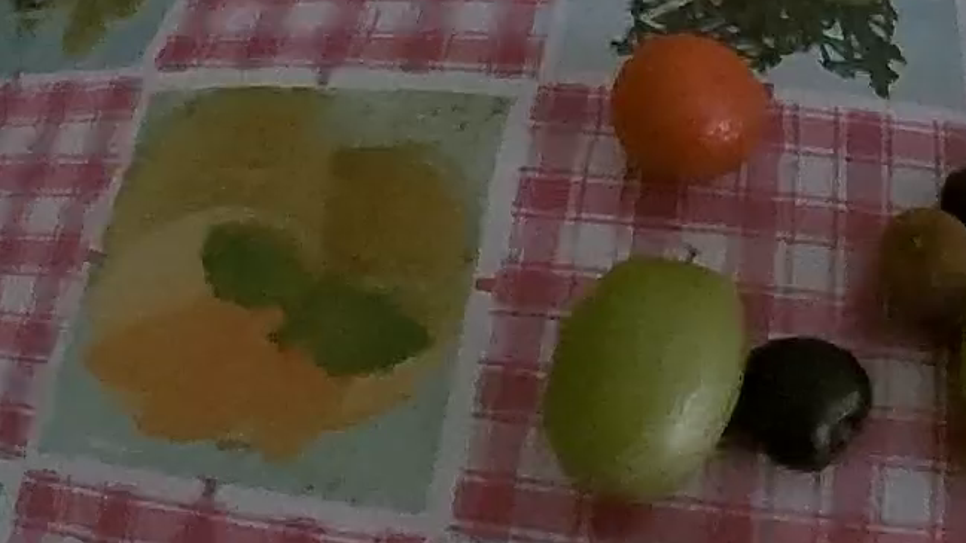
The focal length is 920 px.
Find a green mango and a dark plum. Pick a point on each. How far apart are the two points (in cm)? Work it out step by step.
Green mango: pixel (646, 375), depth ≈ 17.9 cm
Dark plum: pixel (803, 402), depth ≈ 18.8 cm
Offset across the image ≈ 3.4 cm
Depth offset = 18.8 - 17.9 = 0.9 cm
Total distance = √(offset across the image² + depth offset²) = √(3.4² + 0.9²) = 3.5 cm
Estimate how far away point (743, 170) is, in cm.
22.9
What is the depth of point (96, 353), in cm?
22.9
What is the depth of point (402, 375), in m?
0.219
